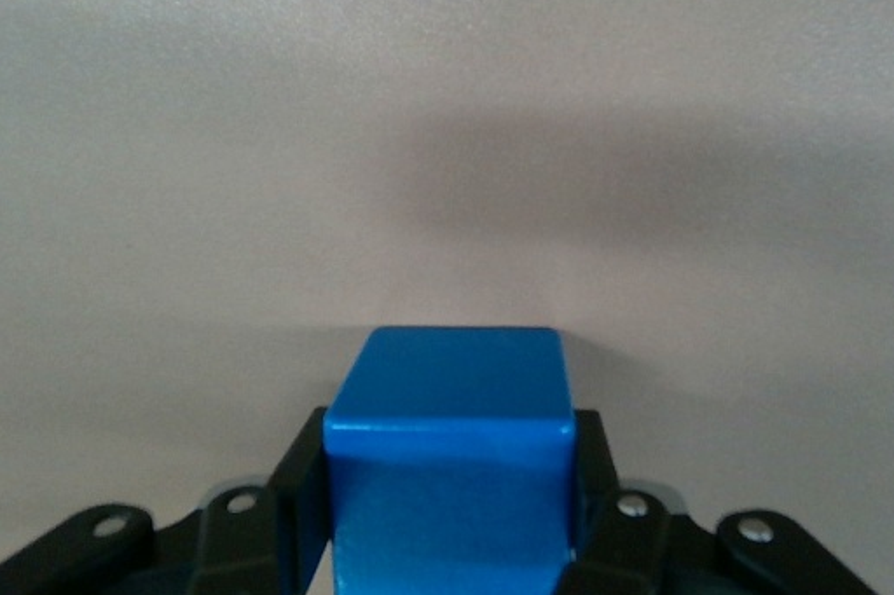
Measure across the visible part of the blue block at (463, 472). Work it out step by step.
Real size ≈ 4.8 cm
Opposite edges: (330, 472), (571, 472)
Size in the image = 571 - 330 = 241 px
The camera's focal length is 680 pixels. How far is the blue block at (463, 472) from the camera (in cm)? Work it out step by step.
Distance = focal length × real size / size in the image = 680 × 4.8 / 241 = 13.5 cm
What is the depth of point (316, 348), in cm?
18.0
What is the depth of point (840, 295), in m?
0.174
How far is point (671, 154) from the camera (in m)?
0.167
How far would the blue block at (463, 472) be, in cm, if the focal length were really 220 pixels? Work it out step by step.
Distance = focal length × real size / size in the image = 220 × 4.8 / 241 = 4.4 cm
